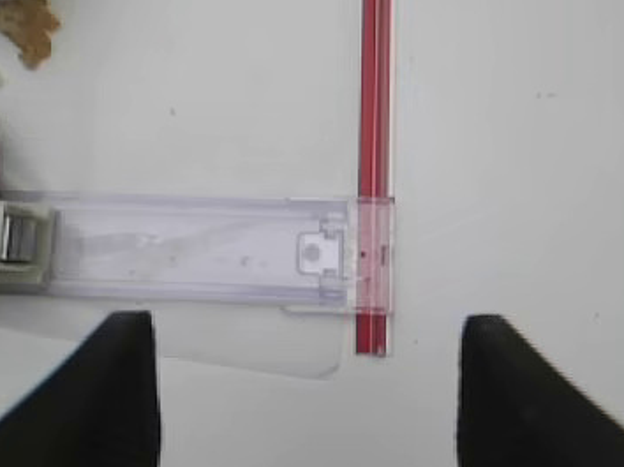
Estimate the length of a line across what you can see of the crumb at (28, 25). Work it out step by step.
Real span: about 2.4 cm
Endpoints: (4, 1), (51, 48)
Apparent span = sqrt((51 - 4)^2 + (48 - 1)^2) = 66 px
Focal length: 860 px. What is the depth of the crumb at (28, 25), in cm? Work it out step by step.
Distance from the camera = focal length * real span / apparent span = 860 * 2.4 / 66 = 31.3 cm
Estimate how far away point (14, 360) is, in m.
0.283
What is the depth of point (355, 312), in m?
0.281
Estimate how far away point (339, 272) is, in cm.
28.4
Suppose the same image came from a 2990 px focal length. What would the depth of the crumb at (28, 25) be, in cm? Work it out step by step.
Distance from the camera = focal length * real span / apparent span = 2990 * 2.4 / 66 = 108.7 cm
